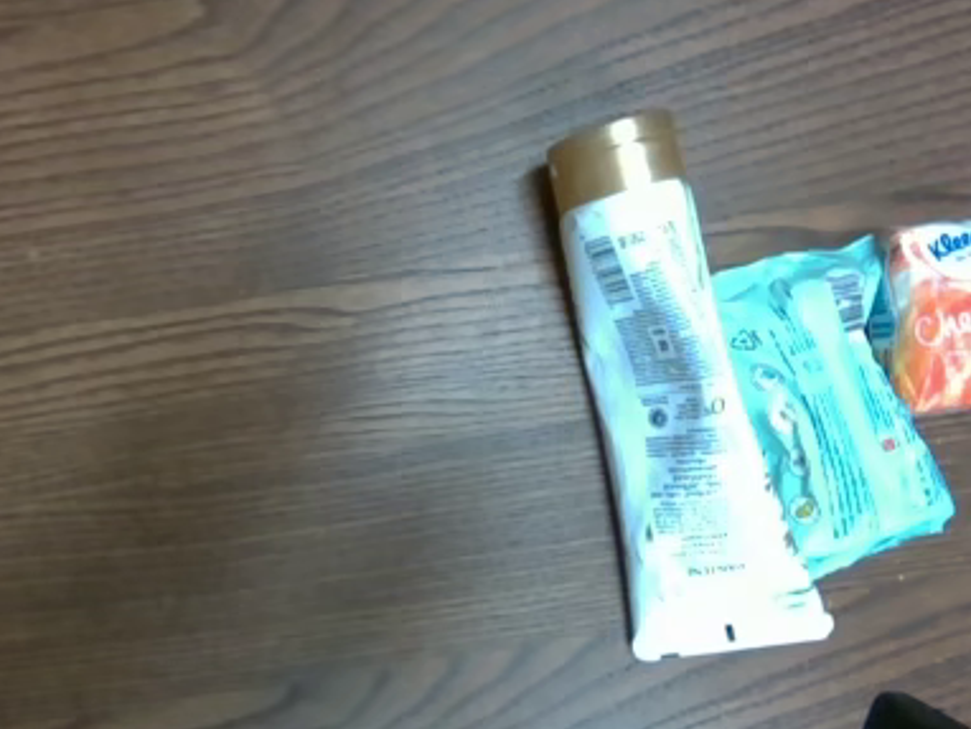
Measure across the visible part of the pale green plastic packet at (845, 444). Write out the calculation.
Physical size ≈ 12.2 cm
Edges: (790, 254), (876, 550)
Size in the image = sqrt((876 - 790)^2 + (550 - 254)^2) = 308 px
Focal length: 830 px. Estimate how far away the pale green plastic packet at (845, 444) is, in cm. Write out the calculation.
Depth = focal length * physical size / size in the image = 830 * 12.2 / 308 = 32.9 cm
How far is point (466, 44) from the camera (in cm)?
33.1
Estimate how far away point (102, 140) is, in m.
0.33
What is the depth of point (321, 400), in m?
0.34
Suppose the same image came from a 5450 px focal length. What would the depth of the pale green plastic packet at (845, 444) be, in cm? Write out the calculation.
Depth = focal length * physical size / size in the image = 5450 * 12.2 / 308 = 215.9 cm
